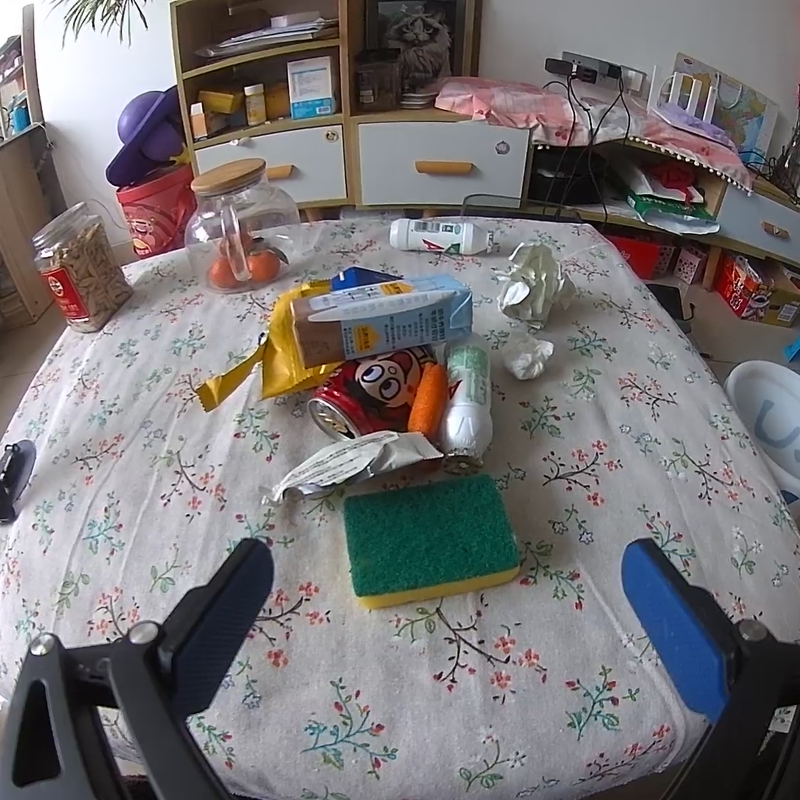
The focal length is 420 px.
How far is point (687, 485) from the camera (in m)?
0.27
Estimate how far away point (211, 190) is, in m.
0.32
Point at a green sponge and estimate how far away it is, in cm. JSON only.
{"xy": [428, 536], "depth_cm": 21.1}
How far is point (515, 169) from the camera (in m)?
0.79
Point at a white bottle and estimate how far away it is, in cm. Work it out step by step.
Location: (470, 401)
Endpoints: (448, 403), (490, 405)
Apparent span = sqrt((490 - 448)**2 + (405 - 403)**2) = 42 px
Physical span ~ 2.8 cm
Distance = focal length * physical span / apparent span = 420 * 2.8 / 42 = 28.0 cm
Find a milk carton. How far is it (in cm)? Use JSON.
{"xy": [380, 323], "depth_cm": 25.8}
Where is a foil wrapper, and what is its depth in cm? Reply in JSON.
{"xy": [353, 465], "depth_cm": 20.7}
